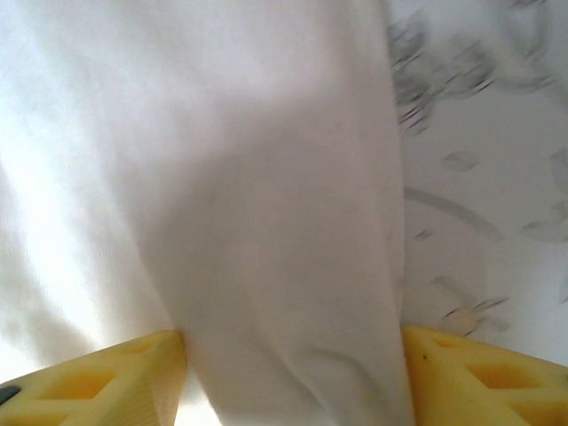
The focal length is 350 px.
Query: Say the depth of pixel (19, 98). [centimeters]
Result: Somewhere near 9 centimeters.
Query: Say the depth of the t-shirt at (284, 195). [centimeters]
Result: Somewhere near 9 centimeters.
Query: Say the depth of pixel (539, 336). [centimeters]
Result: Somewhere near 9 centimeters.
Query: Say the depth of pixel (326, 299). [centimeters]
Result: Somewhere near 9 centimeters.
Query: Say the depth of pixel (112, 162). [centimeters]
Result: Somewhere near 10 centimeters.
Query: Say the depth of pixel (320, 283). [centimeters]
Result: Somewhere near 9 centimeters.
